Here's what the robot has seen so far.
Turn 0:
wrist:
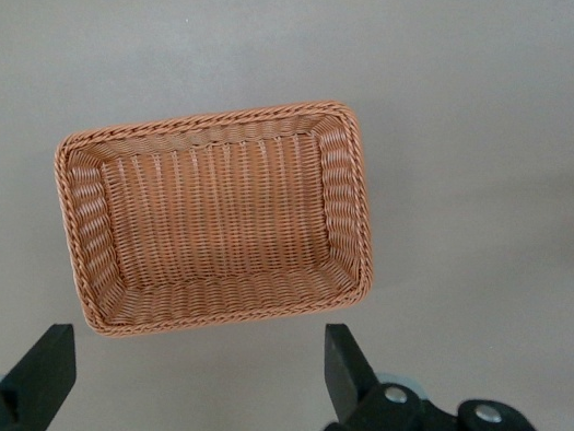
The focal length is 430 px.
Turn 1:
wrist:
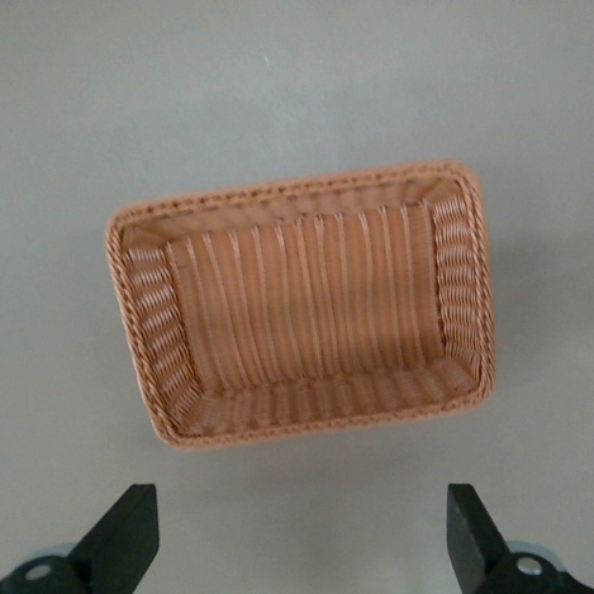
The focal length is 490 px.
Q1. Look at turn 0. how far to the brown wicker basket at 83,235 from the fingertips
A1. 36.2 centimeters from the fingertips.

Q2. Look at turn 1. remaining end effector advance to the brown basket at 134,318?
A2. The brown basket at 134,318: 29.4 centimeters.

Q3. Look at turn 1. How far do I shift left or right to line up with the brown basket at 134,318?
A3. Something like 17.6 centimeters left.

